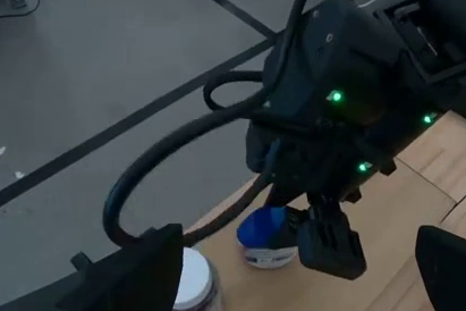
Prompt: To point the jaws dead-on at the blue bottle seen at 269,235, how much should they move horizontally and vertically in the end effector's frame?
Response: left 1.5 centimetres, then down 11.4 centimetres

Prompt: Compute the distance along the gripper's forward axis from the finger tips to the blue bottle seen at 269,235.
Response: 21.9 centimetres

